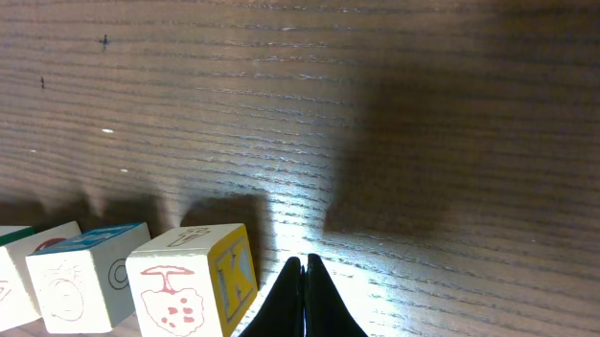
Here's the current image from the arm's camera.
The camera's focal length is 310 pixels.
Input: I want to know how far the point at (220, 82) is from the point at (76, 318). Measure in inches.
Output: 3.9
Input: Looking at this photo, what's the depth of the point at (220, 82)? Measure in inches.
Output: 4.4
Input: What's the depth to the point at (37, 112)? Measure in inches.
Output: 5.3
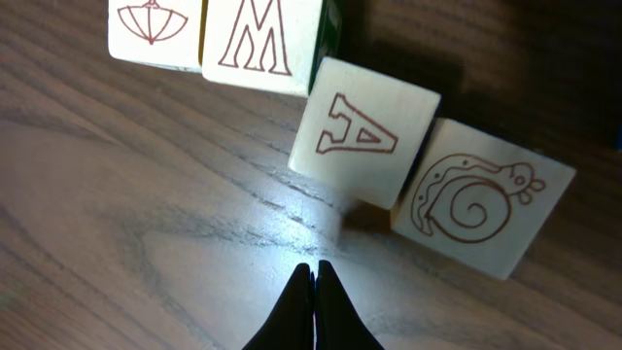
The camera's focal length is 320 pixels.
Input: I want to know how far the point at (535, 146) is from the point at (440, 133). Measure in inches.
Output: 1.7
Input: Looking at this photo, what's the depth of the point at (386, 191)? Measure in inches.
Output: 3.1
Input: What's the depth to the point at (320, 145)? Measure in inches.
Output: 3.2
